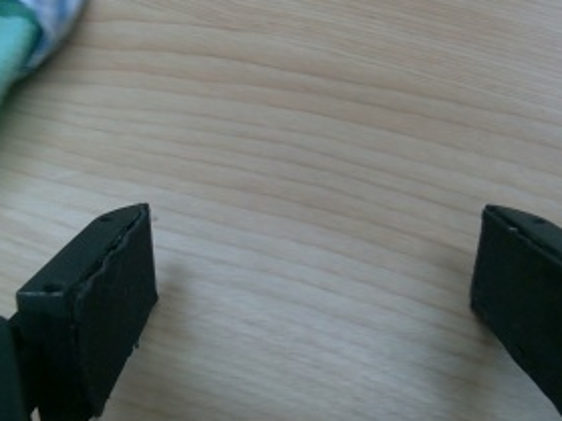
1. What's the depth to the spot at pixel (260, 258)? Answer in m. Number only.
0.107
2. What's the depth of the spot at pixel (15, 162) in this frame? Answer in m. Number only.
0.121
3. Say the depth of the spot at pixel (395, 87). Answer in m. Number only.
0.131
4. Estimate depth: the spot at pixel (121, 319). Answer in m. Number only.
0.075
5. Please tell me the depth of the spot at pixel (530, 77) as seen from the camera. Answer in m. Number only.
0.133
6. Compare the spot at pixel (403, 363) with the spot at pixel (369, 19): which one is closer to the camera?
spot at pixel (403, 363)
